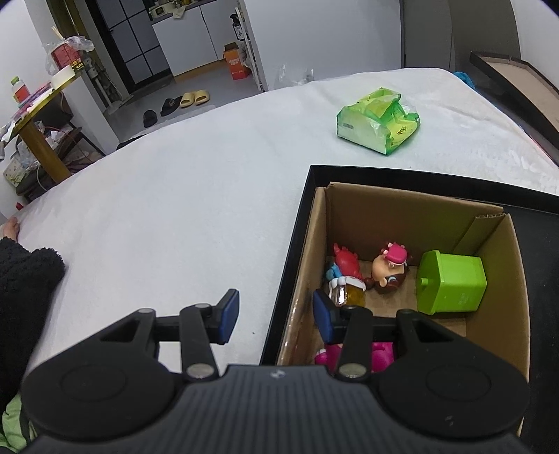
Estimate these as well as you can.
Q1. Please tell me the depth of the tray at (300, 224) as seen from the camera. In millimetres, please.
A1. 260

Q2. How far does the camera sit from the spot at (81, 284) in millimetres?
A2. 316

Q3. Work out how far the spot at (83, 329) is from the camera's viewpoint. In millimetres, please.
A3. 268

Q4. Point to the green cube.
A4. (454, 286)

